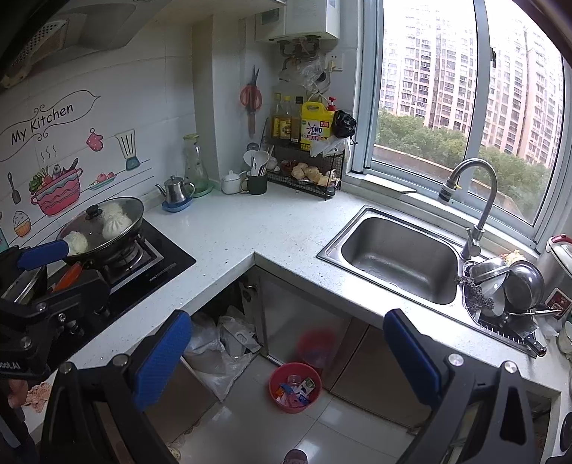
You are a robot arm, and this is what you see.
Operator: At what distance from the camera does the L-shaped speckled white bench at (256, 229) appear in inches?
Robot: Maybe 29.6 inches.
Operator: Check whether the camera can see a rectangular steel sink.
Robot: yes
